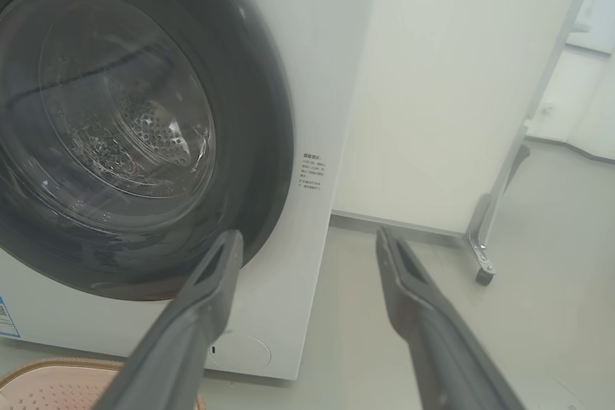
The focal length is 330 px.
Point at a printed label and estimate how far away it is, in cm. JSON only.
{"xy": [312, 172], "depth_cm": 39.5}
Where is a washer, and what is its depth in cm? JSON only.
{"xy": [116, 70], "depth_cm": 39.5}
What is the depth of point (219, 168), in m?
0.363
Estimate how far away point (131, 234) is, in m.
0.474
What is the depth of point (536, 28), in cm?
77.6
